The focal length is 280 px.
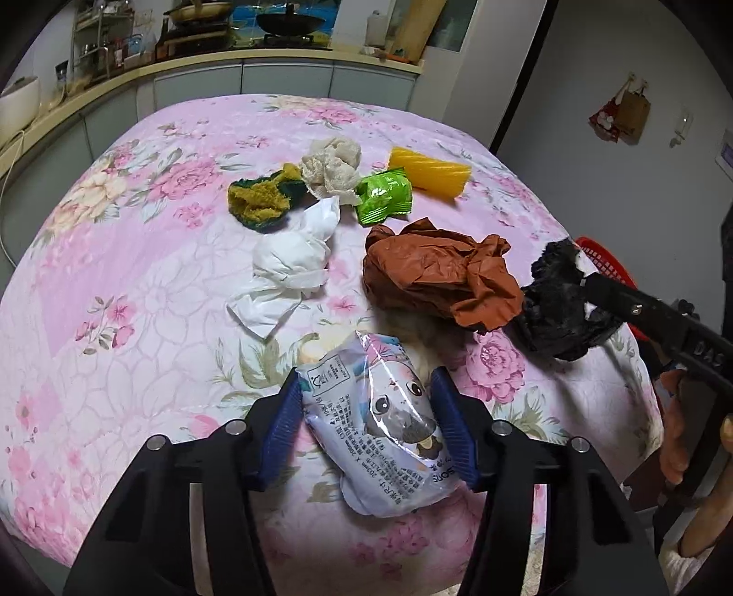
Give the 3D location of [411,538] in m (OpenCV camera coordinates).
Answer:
(0.020, 0.100, 0.089)

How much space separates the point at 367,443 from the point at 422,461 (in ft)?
0.07

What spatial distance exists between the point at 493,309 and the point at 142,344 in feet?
0.54

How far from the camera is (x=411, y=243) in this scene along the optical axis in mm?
132

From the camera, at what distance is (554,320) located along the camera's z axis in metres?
0.14

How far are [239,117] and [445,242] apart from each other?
37.2 cm

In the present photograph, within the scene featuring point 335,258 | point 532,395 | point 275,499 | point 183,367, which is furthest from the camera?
point 335,258

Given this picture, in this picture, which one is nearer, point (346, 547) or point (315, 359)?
point (346, 547)

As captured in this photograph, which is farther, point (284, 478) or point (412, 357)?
point (412, 357)

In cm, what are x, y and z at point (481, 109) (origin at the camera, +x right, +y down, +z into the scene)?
(48.0, -80.8, 89.3)

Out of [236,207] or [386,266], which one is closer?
[386,266]

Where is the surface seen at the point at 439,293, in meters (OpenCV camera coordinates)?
(0.031, -0.005, 0.117)

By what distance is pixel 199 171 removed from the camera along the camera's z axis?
216 millimetres

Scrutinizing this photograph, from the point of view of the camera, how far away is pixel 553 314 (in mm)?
137

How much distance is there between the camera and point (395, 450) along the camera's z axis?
0.292 ft

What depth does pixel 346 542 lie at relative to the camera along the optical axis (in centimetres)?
8.4

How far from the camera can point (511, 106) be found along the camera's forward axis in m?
1.72

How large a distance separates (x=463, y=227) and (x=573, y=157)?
7.142 feet

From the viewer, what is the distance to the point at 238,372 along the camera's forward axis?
4.76 inches

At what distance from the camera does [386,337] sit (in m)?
0.12

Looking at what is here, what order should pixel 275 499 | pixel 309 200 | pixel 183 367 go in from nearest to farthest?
pixel 275 499 < pixel 183 367 < pixel 309 200

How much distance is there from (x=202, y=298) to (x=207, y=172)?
0.16 m

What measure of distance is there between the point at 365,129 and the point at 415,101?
96.2cm
